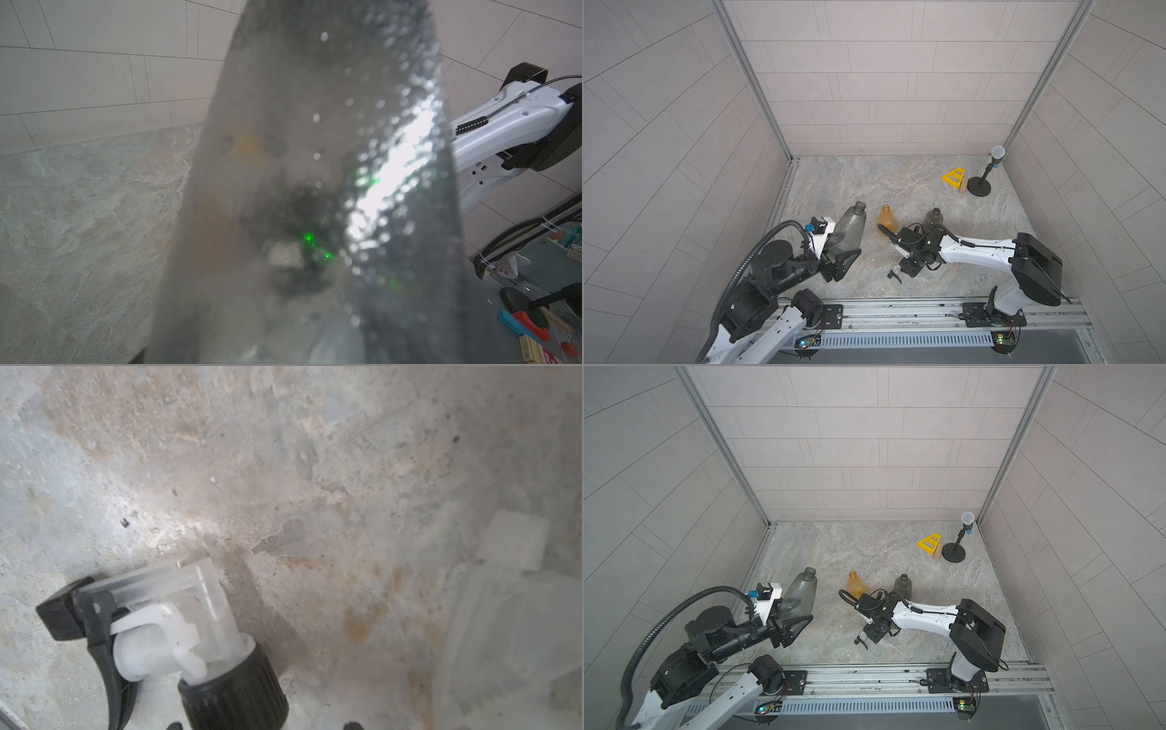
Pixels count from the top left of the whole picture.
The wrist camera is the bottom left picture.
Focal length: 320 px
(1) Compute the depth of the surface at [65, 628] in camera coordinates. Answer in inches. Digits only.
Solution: 4.1
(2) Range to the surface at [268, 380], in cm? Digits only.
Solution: 10.0
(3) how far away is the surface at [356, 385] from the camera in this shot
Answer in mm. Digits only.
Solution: 101
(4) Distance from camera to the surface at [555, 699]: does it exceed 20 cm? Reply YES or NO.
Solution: NO.
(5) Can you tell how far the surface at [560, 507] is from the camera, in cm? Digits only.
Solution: 10.8
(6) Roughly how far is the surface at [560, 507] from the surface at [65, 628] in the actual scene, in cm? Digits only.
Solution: 16.9
